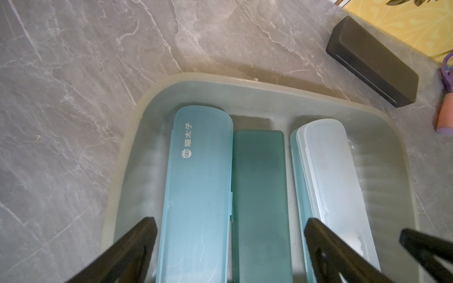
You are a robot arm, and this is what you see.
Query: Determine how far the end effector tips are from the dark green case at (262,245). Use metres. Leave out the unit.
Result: 0.121
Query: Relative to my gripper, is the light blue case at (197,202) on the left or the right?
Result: left
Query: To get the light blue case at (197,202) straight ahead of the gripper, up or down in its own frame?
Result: down
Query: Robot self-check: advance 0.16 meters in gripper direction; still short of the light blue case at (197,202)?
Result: No
